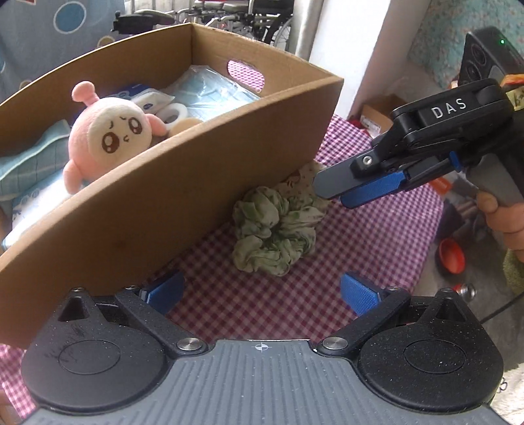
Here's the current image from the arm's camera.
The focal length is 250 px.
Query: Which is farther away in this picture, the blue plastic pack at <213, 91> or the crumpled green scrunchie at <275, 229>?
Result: The blue plastic pack is further away.
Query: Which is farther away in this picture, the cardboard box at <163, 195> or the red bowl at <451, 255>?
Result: The red bowl is further away.
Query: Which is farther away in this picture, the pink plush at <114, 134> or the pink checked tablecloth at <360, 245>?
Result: The pink checked tablecloth is further away.
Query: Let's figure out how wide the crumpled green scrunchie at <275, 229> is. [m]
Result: Somewhere near 0.067 m.
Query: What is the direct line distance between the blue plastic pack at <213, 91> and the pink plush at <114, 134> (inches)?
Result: approx 6.7 in
